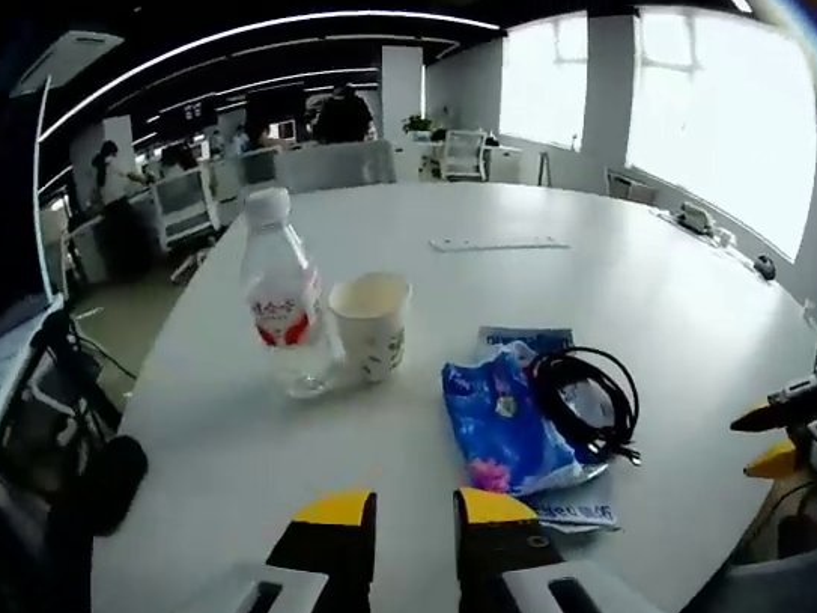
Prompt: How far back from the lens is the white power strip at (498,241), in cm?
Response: 55.2 cm

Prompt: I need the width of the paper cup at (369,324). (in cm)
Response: 5.3 cm

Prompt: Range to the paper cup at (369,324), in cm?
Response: 23.3 cm

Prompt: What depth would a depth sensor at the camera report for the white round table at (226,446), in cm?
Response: 22.3 cm

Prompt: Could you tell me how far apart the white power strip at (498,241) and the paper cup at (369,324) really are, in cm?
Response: 41.4 cm

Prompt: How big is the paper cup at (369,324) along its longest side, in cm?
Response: 9.3 cm

